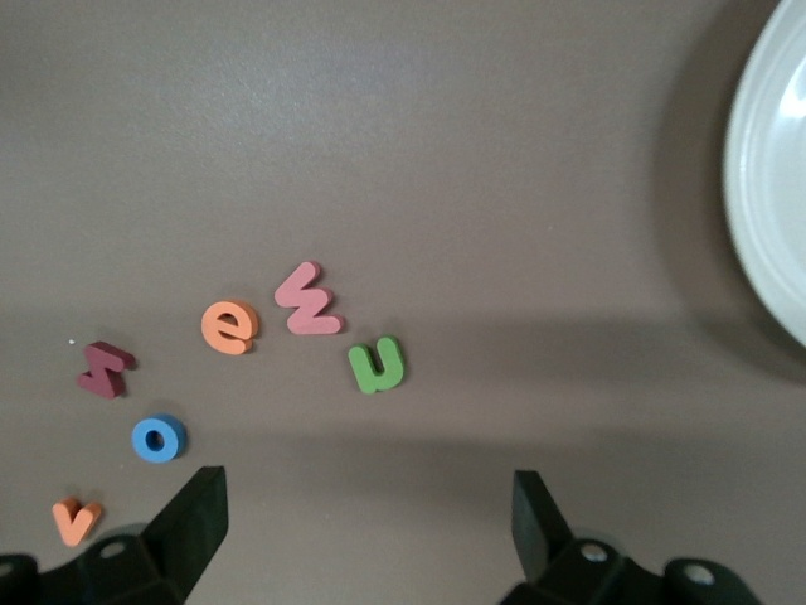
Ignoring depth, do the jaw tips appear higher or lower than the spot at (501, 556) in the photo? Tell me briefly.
In the photo, the jaw tips appear higher than the spot at (501, 556).

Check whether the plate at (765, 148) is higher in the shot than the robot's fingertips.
Yes.

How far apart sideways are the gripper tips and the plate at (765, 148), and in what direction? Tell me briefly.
From here, 15.6 cm to the right.

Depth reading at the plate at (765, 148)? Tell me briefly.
Close to 19.5 cm.

